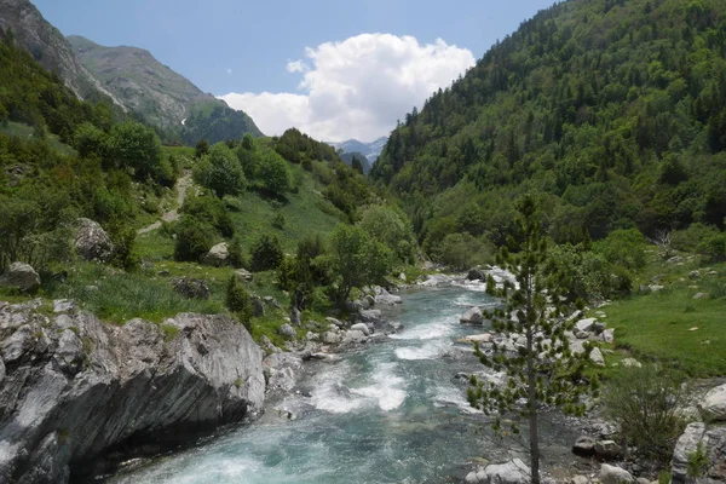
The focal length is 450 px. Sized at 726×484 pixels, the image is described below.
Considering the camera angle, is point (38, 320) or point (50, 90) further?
point (50, 90)

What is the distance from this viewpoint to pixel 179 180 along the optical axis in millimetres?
78750

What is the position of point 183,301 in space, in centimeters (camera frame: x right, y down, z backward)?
(-910, 303, -2255)

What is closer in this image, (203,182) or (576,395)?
(576,395)

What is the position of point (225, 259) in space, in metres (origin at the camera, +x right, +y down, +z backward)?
(-13.54, 1.73, -43.91)

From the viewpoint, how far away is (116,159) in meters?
65.2

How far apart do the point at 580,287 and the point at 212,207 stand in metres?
45.7

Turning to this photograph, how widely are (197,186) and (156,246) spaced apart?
33.3 meters

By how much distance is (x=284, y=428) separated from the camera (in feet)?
67.8

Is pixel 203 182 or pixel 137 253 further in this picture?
pixel 203 182

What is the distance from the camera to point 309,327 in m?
36.3

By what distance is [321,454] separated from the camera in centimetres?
1834

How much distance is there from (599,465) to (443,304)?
37.7m

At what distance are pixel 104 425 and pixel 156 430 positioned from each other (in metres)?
2.49

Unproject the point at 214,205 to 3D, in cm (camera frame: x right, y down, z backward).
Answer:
(-2050, -511, -6159)

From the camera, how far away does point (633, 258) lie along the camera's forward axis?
2266 inches

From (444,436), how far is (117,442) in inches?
522

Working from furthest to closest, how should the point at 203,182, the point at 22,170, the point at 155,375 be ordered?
the point at 203,182
the point at 22,170
the point at 155,375

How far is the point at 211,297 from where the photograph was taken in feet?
104

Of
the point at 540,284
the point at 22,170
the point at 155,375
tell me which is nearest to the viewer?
the point at 540,284

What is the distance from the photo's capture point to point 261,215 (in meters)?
74.1

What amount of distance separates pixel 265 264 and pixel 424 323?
17462 mm

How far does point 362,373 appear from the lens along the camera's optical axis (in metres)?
28.5
